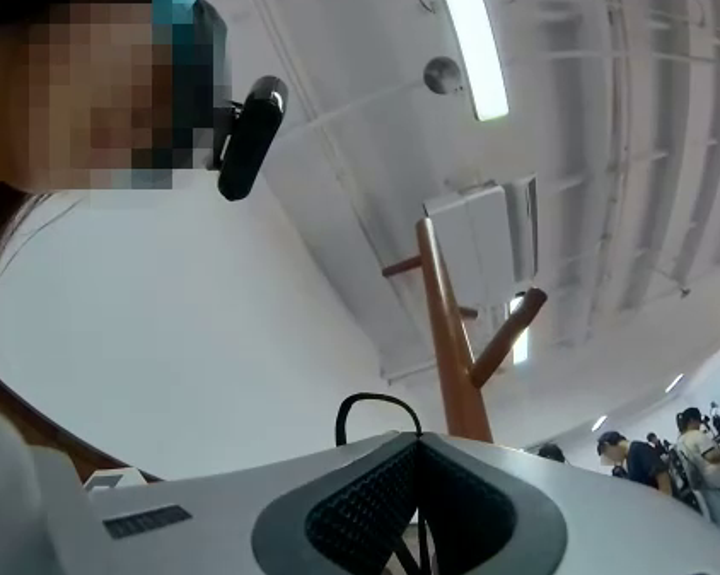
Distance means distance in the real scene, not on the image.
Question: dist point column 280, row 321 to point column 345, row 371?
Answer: 0.75 meters

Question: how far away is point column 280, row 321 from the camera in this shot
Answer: 1.49 meters

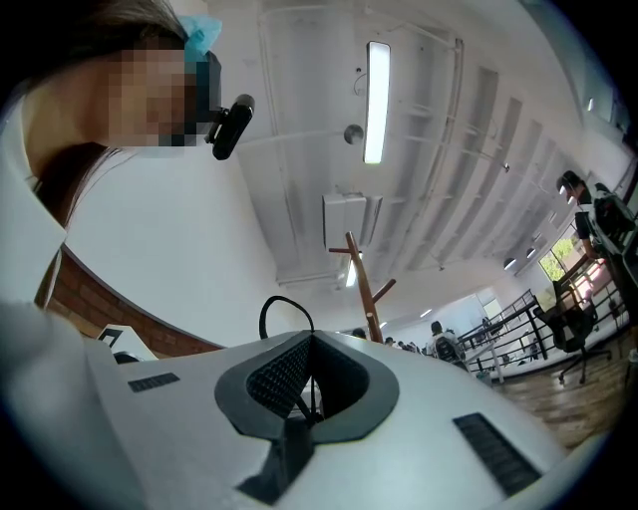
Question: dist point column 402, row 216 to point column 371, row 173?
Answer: 1.20 meters

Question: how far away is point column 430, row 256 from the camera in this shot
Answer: 3.94 meters

